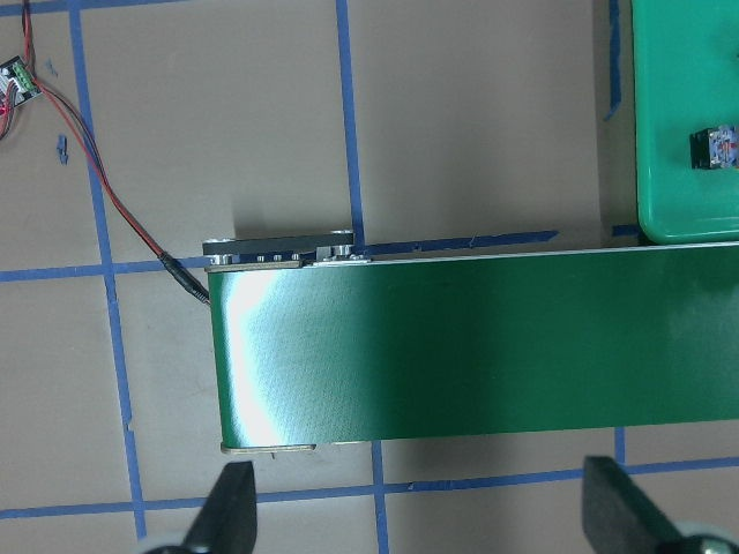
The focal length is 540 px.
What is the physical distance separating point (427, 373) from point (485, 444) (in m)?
0.136

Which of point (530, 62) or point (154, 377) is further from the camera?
point (154, 377)

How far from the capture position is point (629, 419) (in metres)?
0.449

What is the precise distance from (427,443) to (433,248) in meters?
0.193

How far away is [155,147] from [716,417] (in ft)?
1.792

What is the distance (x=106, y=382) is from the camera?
0.519 m

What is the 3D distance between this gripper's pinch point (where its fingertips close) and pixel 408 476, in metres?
0.397

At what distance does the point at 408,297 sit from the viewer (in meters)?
0.438

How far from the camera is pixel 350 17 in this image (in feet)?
1.580

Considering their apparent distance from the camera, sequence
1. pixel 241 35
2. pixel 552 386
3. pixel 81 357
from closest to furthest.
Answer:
pixel 552 386
pixel 241 35
pixel 81 357

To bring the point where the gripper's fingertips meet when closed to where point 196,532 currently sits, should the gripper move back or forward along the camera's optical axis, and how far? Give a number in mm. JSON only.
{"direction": "back", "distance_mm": 48}

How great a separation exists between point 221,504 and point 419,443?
0.429 m

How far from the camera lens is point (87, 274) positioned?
0.506 metres

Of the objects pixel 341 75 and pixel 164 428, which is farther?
pixel 164 428

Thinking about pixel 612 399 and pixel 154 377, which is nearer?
pixel 612 399

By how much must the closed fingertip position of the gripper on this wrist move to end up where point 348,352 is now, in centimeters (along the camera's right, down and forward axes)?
(-3.3, 0.3, 28.3)

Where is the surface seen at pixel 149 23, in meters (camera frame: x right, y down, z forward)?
(-0.201, -0.230, 0.481)

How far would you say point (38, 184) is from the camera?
19.56 inches

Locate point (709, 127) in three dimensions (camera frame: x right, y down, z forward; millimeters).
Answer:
(311, -140, 492)

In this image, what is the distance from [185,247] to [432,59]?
0.287 metres

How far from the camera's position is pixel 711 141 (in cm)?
46.5

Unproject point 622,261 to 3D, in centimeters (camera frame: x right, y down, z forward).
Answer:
(20.3, -1.4, 43.5)

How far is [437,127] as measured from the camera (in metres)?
0.494

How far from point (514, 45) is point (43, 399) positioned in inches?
22.00

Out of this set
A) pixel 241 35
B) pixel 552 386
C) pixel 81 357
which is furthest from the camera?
pixel 81 357

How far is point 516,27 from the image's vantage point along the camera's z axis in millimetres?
483

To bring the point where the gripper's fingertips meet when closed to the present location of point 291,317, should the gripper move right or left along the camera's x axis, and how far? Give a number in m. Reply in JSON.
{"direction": "left", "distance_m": 0.079}
